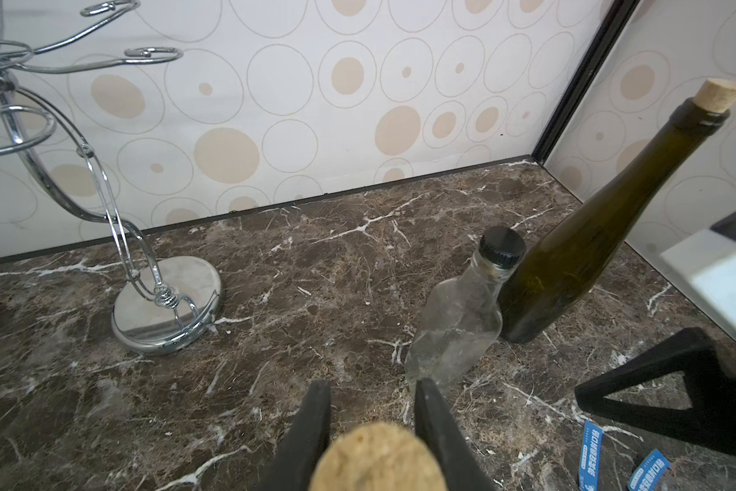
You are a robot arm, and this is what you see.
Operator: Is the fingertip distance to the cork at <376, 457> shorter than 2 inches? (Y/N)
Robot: Y.
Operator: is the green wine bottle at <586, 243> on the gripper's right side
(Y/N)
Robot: Y.
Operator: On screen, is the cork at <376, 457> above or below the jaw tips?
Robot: The cork at <376, 457> appears below the jaw tips in the picture.
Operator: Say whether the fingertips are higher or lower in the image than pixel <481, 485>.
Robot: In the image, the fingertips appear higher than pixel <481, 485>.
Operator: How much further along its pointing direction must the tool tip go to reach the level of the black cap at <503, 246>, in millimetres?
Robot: 105 millimetres ahead.
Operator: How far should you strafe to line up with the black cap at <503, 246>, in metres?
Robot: Should be 0.088 metres to the right.
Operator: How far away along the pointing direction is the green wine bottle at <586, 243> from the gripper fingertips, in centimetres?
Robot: 19.6 centimetres forward.
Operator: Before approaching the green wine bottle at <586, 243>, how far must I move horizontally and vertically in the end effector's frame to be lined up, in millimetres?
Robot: Move 222 millimetres to the right and 56 millimetres down.
